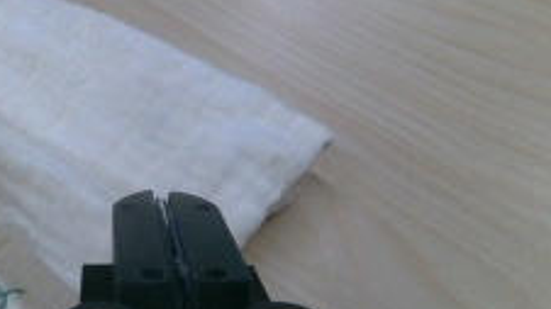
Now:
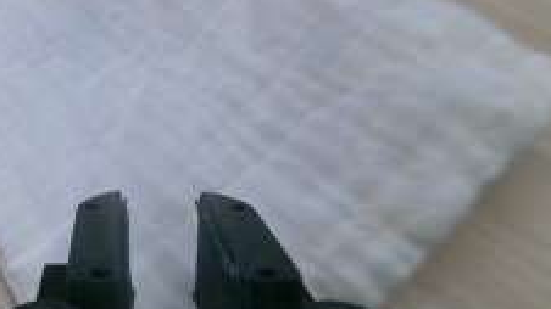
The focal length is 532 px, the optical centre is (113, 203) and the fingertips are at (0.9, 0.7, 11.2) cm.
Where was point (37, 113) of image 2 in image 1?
out of view
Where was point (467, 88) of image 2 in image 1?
[254, 139]
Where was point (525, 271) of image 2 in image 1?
[293, 284]
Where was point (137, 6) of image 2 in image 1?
[19, 90]
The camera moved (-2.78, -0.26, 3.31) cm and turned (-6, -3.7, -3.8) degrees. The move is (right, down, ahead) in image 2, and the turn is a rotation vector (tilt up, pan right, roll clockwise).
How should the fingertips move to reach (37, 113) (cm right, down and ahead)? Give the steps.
Match in image 1: out of view, so can't triangulate
Depth ~ 16.1 cm
Right of the camera = (x - centre x) * depth / focal length = (37 - 113) * 16.1 / 532 = -2.3 cm
Down from the camera = (y - centre y) * depth / focal length = (113 - 203) * 16.1 / 532 = -2.7 cm
Offset = (right, down, depth) - fingertips = (-2.3, -2.7, 16.1) - (0.9, 0.7, 11.2) = (-3.2, -3.4, 4.9) cm
Would closing now pinch that exact spot? no
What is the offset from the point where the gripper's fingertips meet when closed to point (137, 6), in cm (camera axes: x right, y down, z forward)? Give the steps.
Match in image 1: (19, 90)
Lens distortion: small
Without the rotation = (19, 90) rotated by (6, 3.7, 3.8) degrees = (62, 27)
Shift in x = 62 - 137 = -75 px
Pixels from centre = 62 - 113 = -51 px
Depth = (focal length * move right - pixels from centre * move ahead) / shift = (532 * (-2.78) - (-51) * 3.31) / (-75) = (-1478.96 - (-168.81)) / (-75) = -1310.15 / (-75) = 17.5 cm
Right of the camera = (x - centre x) * depth / focal length = (137 - 113) * 17.5 / 532 = 0.8 cm
Down from the camera = (y - centre y) * depth / focal length = (6 - 203) * 17.5 / 532 = -6.5 cm
Offset = (right, down, depth) - fingertips = (0.8, -6.5, 17.5) - (0.9, 0.7, 11.2) = (-0.1, -7.2, 6.3) cm
Would closing now pinch that exact spot? no
